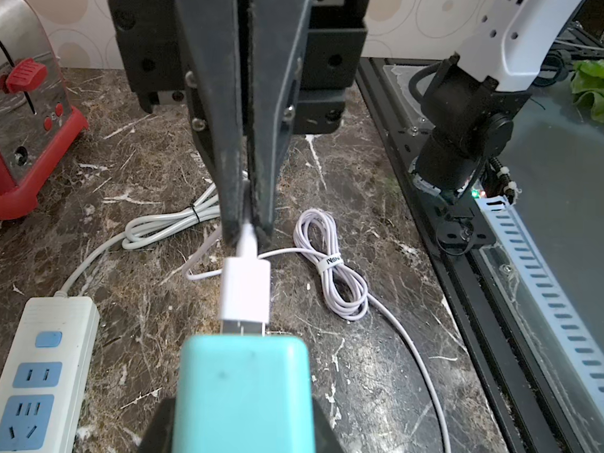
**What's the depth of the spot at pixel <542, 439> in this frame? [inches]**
From the lens, the spot at pixel <542, 439> is about 13.6 inches away.

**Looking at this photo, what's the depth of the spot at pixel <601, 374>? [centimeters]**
The spot at pixel <601, 374> has a depth from the camera of 39.1 centimeters.

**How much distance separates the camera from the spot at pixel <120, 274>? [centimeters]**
From the lens, the spot at pixel <120, 274> is about 34.7 centimeters away.

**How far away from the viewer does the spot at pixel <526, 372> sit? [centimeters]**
The spot at pixel <526, 372> is at a depth of 38.2 centimeters.

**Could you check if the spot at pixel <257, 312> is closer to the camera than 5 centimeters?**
nope

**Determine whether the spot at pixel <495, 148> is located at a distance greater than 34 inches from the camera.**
nope

